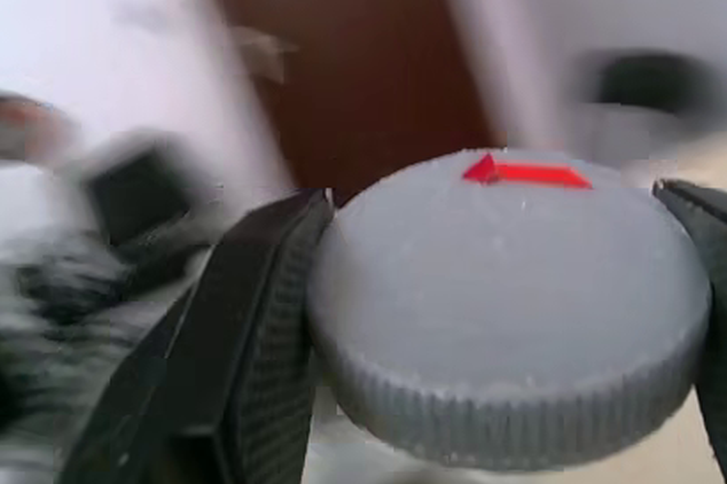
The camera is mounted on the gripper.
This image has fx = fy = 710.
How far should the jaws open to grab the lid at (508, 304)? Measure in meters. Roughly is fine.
Close to 0.05 m.
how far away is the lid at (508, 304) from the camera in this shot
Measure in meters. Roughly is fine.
Depth: 0.08 m.
